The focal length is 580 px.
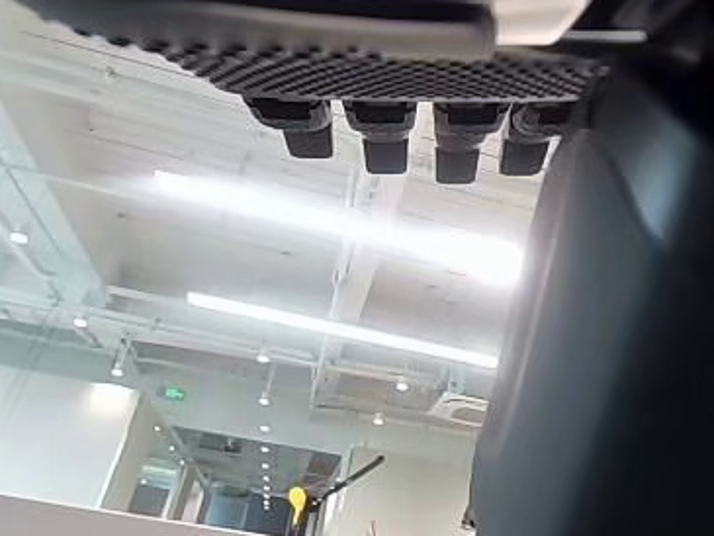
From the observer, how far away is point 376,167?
6.97 inches

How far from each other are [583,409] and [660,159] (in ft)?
0.077

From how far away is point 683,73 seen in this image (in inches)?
1.76

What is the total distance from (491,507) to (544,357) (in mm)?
24

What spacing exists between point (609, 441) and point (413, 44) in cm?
4.2

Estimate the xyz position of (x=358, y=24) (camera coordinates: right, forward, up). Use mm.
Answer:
(0, 54, 23)

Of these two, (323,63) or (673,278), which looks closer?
(673,278)

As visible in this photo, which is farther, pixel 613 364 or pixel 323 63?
pixel 323 63

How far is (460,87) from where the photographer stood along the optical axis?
0.079 metres

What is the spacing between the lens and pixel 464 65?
0.067 metres

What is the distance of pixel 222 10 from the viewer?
54 mm

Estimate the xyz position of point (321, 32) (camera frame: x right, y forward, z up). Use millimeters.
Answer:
(-3, 57, 23)

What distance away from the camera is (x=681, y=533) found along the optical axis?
5.0 cm

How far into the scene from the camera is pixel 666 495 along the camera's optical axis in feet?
0.159

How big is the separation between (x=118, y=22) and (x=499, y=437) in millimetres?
60

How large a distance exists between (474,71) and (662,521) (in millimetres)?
52

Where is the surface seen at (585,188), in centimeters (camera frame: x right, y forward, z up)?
(2.2, 5.3, 0.8)

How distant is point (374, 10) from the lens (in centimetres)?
5.1

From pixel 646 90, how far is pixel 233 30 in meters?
0.039

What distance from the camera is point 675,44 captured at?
0.046 m
